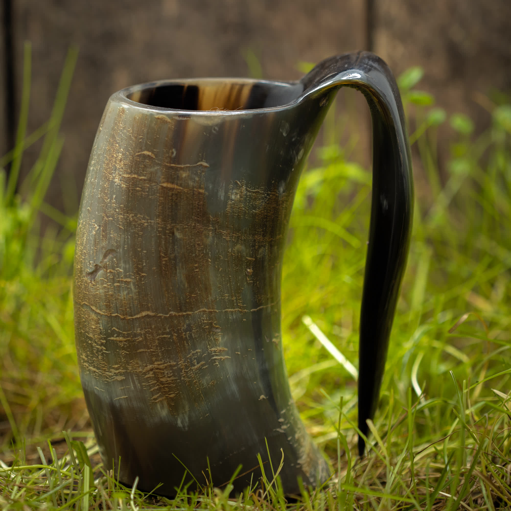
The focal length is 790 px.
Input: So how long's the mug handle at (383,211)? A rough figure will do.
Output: 150 mm
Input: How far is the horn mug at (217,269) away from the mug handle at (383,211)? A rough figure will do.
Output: 66 mm
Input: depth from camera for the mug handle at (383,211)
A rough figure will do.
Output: 298 mm
